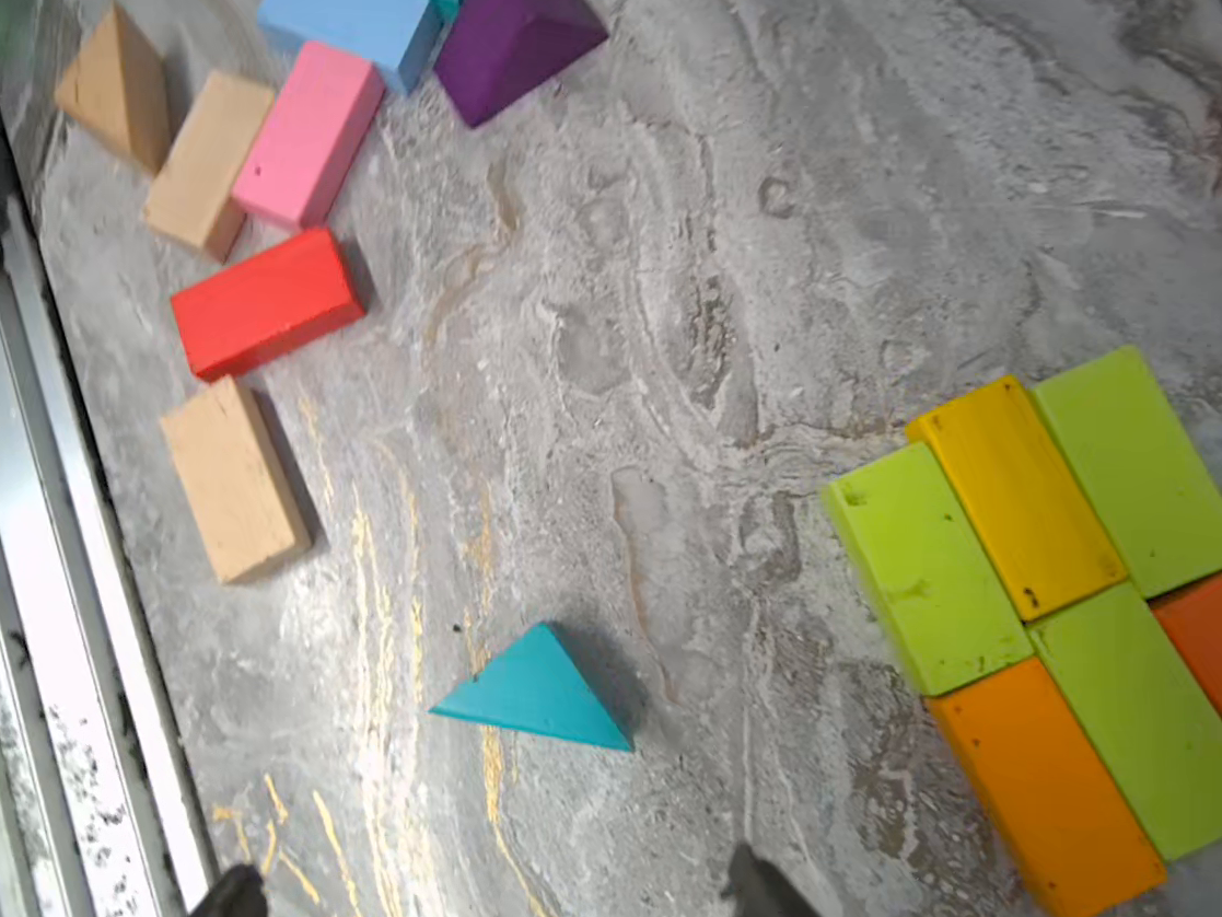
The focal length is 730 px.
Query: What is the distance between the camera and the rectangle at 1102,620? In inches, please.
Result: Approximately 7.8 in.
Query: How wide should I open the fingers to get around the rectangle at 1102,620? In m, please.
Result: Approximately 0.031 m.
